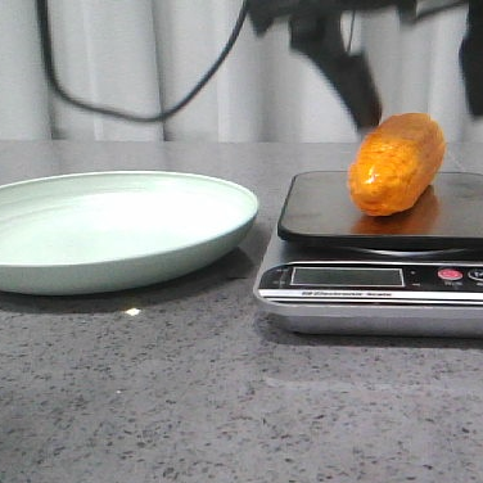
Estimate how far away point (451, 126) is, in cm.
75.4
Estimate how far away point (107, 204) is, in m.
0.477
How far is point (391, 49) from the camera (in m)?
0.801
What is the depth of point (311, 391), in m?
0.293
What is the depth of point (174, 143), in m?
0.800
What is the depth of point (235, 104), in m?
0.746
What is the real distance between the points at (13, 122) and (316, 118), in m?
0.363
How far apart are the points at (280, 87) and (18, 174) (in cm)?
34.4
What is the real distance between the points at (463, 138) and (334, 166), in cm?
16.9
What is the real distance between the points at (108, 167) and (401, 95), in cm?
37.9
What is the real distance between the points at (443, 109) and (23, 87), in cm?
49.5
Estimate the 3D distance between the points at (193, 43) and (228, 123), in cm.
11.0
